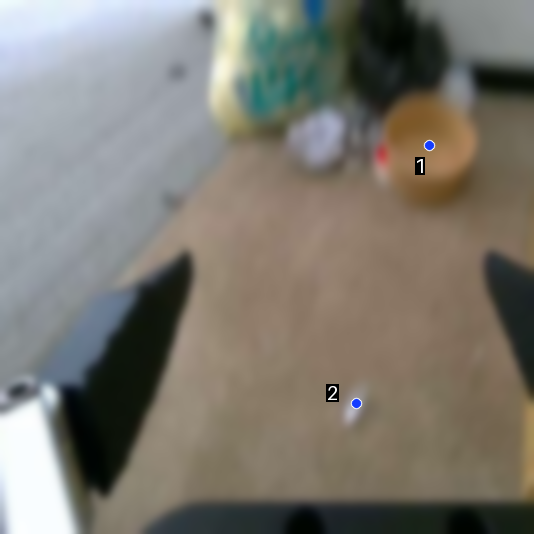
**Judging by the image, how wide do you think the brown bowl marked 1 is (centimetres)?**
Approx. 14.1 cm.

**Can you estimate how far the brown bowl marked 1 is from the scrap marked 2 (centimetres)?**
Approx. 36.5 cm.

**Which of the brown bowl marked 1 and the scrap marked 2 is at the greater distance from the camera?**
The brown bowl.

